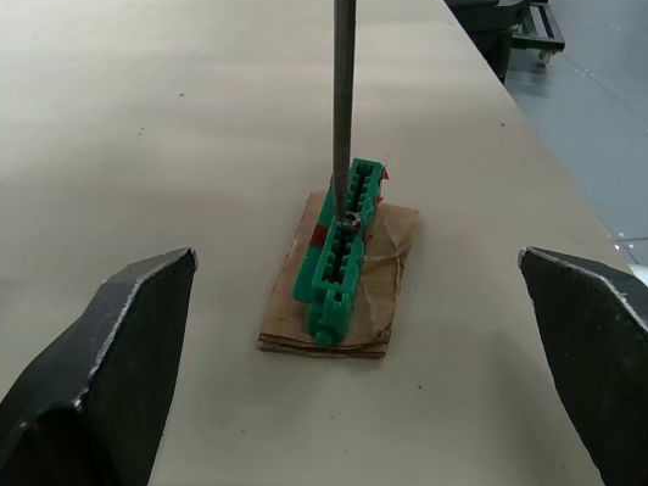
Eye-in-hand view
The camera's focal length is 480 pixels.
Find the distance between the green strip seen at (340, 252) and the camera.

approximately 10.5 centimetres

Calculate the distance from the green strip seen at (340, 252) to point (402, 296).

approximately 2.0 centimetres

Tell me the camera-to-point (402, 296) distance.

approximately 11.3 centimetres

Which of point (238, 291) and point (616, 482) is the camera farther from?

point (238, 291)

